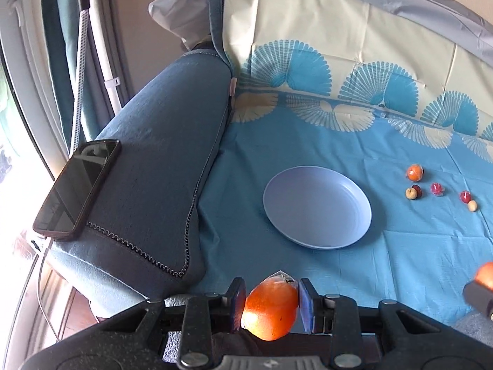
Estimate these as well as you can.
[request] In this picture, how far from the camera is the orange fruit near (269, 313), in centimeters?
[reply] 13.5 cm
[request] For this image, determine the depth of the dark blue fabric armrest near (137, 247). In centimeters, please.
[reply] 25.9 cm
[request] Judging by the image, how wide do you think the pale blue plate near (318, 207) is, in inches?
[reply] 7.8 in
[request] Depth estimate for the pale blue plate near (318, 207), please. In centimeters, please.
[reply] 47.4 cm
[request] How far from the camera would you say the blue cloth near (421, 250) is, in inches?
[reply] 17.0 in
